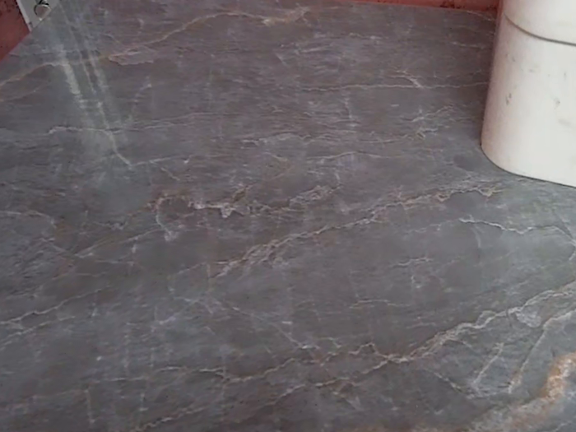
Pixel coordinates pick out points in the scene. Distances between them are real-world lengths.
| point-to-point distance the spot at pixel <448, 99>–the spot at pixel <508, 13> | 3.6 inches |
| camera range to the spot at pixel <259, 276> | 9.7 inches |
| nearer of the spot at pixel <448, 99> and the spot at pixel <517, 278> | The spot at pixel <517, 278> |
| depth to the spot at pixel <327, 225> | 10.3 inches |
